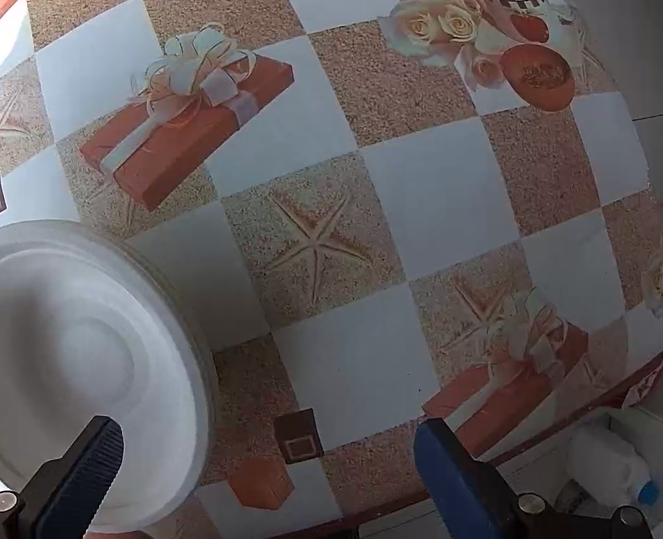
viewer distance to the surface at column 258, row 422 - 18.1 cm
depth of the surface at column 431, row 443 - 10.1 cm
closest to lens, the surface at column 490, row 516 or the surface at column 237, row 63 - the surface at column 490, row 516
the surface at column 254, row 142 vs the surface at column 559, row 536 nearer camera - the surface at column 559, row 536
range to the surface at column 206, row 334 - 17.4 cm
the surface at column 431, row 443 / the surface at column 237, row 63 distance - 17.3 cm
